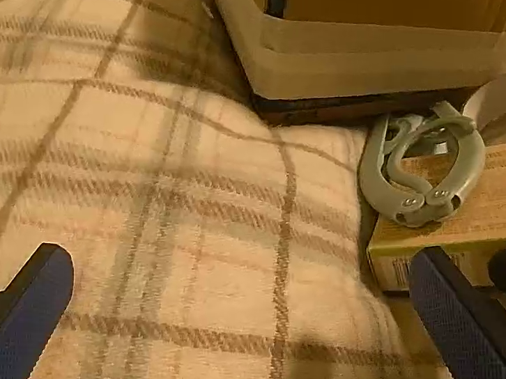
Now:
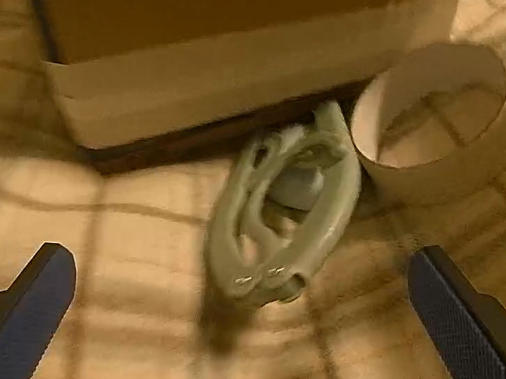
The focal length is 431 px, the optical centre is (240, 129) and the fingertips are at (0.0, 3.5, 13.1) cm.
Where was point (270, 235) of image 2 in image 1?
[419, 178]
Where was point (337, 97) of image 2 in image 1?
[447, 99]
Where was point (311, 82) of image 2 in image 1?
[432, 81]
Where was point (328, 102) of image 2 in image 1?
[442, 101]
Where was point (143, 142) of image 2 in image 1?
[305, 102]
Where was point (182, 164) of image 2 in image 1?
[330, 126]
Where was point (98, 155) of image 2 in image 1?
[267, 106]
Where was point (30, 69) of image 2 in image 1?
[196, 25]
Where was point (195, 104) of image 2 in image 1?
[350, 79]
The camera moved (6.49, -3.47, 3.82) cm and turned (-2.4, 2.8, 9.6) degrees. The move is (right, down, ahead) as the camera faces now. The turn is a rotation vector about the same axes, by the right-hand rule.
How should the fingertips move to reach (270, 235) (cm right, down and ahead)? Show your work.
Match in image 1: (419, 178)
Lens distortion: too large to triangulate
Estimated depth: about 15.1 cm
Right of the camera = (x - centre x) * depth / focal length = (270 - 240) * 15.1 / 431 = 1.1 cm
Down from the camera = (y - centre y) * depth / focal length = (235 - 129) * 15.1 / 431 = 3.7 cm
Offset = (right, down, depth) - fingertips = (1.1, 3.7, 15.1) - (0.0, 3.5, 13.1) = (1.1, 0.2, 2.0) cm
Is that point where the fingertips would close? no
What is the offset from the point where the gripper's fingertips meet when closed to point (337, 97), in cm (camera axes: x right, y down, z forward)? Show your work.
Match in image 1: (447, 99)
Lens distortion: too large to triangulate
Estimated depth: about 21.7 cm
Right of the camera = (x - centre x) * depth / focal length = (337 - 240) * 21.7 / 431 = 4.9 cm
Down from the camera = (y - centre y) * depth / focal length = (97 - 129) * 21.7 / 431 = -1.6 cm
Offset = (right, down, depth) - fingertips = (4.9, -1.6, 21.7) - (0.0, 3.5, 13.1) = (4.9, -5.1, 8.6) cm
Is that point where the fingertips would close? no
